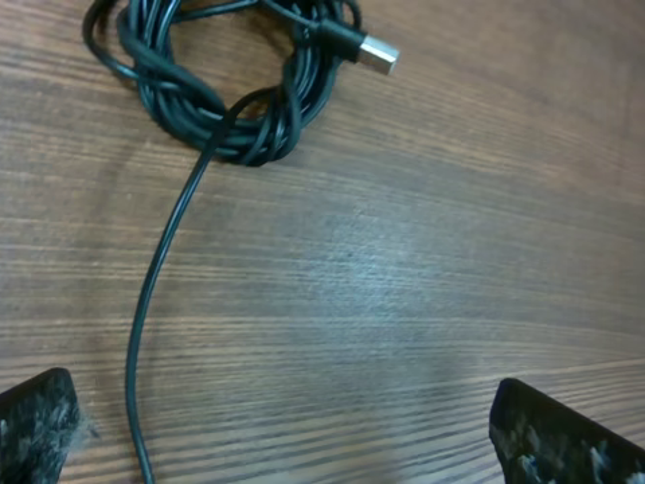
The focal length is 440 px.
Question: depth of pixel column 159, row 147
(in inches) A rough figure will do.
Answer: The camera is 6 in from pixel column 159, row 147.

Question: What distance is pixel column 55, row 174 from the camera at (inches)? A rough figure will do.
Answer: It's 6 in away.

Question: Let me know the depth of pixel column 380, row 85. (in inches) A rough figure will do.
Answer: Maybe 8 in.

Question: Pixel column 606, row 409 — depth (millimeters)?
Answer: Roughly 333 mm.

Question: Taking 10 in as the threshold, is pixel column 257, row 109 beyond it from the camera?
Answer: no

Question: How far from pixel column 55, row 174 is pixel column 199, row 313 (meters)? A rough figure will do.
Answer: It comes to 0.07 m.

